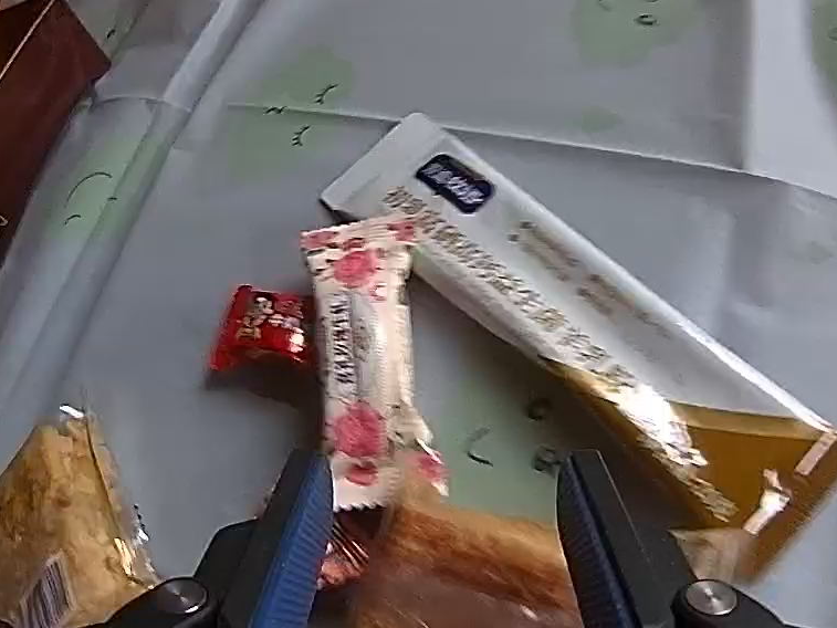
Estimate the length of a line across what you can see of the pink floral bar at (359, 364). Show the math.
True size ≈ 2.4 cm
Edges: (319, 369), (412, 358)
Size in pixels = √((412 - 319)² + (369 - 358)²) = 94 px
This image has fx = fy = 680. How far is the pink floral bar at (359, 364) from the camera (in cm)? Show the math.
Distance from the camera = focal length · true size / size in pixels = 680 · 2.4 / 94 = 17.4 cm
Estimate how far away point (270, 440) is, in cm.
18.1
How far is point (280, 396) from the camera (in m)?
0.186
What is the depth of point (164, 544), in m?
0.172
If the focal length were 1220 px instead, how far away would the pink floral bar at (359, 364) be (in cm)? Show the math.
Distance from the camera = focal length · true size / size in pixels = 1220 · 2.4 / 94 = 31.1 cm
